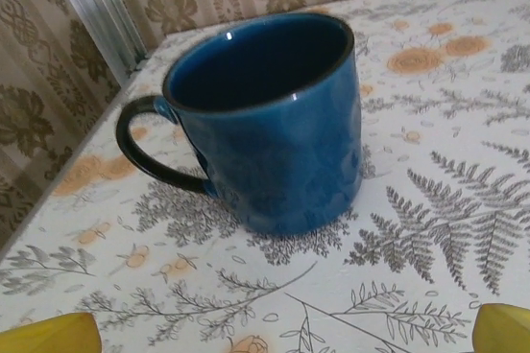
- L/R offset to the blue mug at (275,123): 0.3 cm to the left
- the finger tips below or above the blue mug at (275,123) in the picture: below
